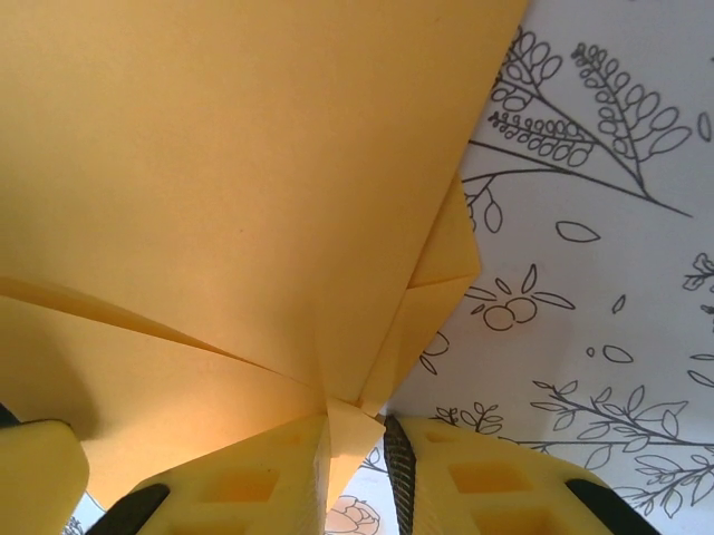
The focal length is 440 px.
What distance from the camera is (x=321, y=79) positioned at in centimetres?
6.2

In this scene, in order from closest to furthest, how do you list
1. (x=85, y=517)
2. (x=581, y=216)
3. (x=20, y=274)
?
(x=581, y=216)
(x=20, y=274)
(x=85, y=517)

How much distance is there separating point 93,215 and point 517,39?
0.247 ft

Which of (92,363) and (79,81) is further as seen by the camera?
(92,363)

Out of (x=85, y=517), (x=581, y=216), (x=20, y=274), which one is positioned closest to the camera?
(x=581, y=216)

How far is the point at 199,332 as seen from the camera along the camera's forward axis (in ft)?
0.28

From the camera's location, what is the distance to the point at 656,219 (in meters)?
0.06

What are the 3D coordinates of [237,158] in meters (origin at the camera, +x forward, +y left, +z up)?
(0.069, 0.020, 0.017)

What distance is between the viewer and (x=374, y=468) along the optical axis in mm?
97

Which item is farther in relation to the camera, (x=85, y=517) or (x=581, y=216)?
(x=85, y=517)

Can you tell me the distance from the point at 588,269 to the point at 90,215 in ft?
0.28

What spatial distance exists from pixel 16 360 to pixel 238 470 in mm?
60

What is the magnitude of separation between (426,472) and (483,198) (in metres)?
0.04

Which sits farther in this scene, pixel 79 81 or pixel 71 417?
pixel 71 417

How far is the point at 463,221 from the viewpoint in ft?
0.23

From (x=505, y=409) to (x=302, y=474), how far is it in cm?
4.0

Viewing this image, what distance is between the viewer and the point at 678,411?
0.245 feet

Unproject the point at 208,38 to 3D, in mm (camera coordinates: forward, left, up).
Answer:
(63, 22, 33)

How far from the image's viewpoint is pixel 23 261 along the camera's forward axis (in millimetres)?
84

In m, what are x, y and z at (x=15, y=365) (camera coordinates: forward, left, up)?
(0.092, 0.074, -0.021)

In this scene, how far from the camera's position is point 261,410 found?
0.09 m

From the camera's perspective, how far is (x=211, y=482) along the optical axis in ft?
0.22

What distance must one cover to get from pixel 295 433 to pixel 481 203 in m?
0.05
